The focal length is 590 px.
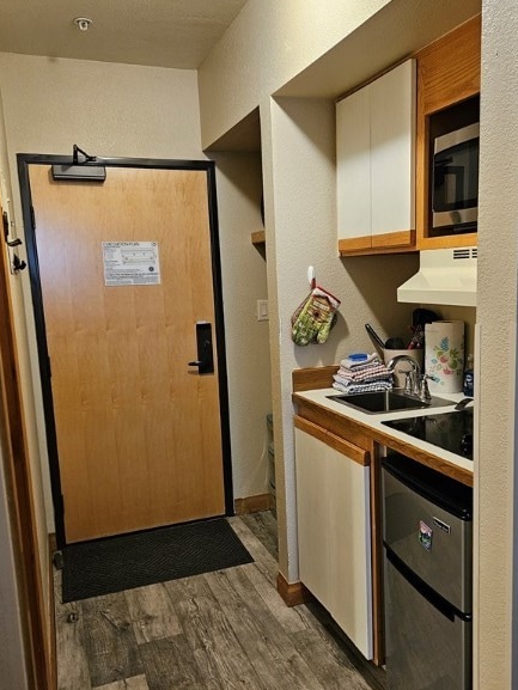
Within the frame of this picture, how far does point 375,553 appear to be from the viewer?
1929 mm

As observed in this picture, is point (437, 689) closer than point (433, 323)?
Yes

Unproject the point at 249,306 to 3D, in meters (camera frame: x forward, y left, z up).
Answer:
(3.54, 0.05, 0.23)

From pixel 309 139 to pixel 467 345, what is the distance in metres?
1.05

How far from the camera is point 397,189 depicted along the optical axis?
207 cm

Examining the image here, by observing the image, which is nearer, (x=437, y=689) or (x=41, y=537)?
(x=437, y=689)

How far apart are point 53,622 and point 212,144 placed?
8.00ft

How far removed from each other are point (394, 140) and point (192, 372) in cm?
184

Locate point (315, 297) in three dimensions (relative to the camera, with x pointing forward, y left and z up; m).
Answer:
(2.45, -0.24, 0.20)

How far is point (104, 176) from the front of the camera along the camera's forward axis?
3.19 m

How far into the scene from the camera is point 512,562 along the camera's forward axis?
125 cm

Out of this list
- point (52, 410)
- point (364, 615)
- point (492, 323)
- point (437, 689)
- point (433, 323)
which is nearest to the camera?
point (492, 323)

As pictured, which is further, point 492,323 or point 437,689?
point 437,689

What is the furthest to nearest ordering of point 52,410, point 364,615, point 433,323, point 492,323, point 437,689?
1. point 52,410
2. point 433,323
3. point 364,615
4. point 437,689
5. point 492,323

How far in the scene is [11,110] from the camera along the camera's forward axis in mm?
3040

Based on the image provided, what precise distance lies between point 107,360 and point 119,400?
230 mm

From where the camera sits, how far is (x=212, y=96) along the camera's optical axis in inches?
122

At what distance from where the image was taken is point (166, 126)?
331 cm

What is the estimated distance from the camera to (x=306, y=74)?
214 centimetres

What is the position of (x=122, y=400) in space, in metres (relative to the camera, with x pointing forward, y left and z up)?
(3.32, 0.76, -0.31)

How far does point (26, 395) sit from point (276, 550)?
155cm

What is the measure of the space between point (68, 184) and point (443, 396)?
2.18m

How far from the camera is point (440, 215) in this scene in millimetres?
1907
